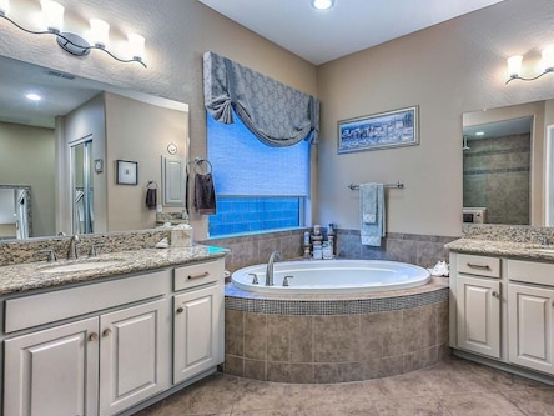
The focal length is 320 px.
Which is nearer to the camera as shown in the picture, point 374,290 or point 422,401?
point 422,401

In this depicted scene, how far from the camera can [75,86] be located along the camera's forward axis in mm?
2140

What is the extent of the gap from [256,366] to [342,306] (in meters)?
0.70

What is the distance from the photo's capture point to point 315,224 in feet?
12.4

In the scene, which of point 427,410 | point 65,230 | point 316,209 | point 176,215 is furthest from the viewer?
point 316,209

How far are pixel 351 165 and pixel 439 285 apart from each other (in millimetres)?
1616

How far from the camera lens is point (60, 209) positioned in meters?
2.09

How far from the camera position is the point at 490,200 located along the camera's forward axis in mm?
2506

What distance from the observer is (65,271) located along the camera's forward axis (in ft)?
5.71

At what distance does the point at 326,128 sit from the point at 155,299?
2.65 m

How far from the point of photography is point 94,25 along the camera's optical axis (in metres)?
2.16

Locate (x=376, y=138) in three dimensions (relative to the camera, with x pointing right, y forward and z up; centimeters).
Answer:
(107, 325, 74)

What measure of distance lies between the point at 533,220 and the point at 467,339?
1.07m

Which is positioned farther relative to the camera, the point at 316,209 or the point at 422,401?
the point at 316,209

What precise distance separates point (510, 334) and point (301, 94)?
2899 millimetres

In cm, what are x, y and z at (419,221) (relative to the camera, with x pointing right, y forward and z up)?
(140, 295, -13)

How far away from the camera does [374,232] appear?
3.18 meters

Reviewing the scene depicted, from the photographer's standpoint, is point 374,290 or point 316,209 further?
point 316,209

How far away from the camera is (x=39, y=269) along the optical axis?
1.78 metres

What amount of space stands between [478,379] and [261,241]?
2064mm

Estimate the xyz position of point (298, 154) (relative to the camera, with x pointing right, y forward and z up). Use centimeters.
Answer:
(28, 366, 63)

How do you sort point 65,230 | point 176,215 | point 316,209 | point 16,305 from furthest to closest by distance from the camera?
point 316,209, point 176,215, point 65,230, point 16,305

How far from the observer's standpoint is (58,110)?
6.88 feet
